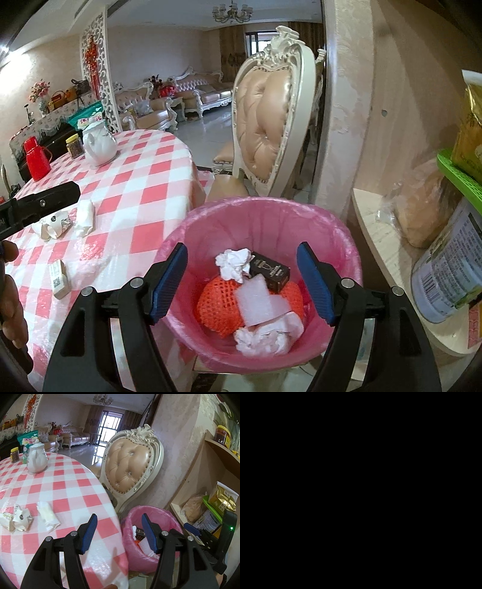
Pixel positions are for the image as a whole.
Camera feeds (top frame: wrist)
Depth check: is the small black box near (271,271) in front of the wooden shelf near (376,229) from the camera's point of view? True or false?

false

Q: distance between the small black box near (271,271) and the wooden shelf near (376,229), in mm? Digits only.

191

What's the spatial distance between the pink liner near (262,217) and the surface at (162,232), in mm? Digits only.

162

Estimate how far the surface at (118,95) lies from the surface at (194,307) in the physical scene. Report lengths in mm. Digits only.

3565

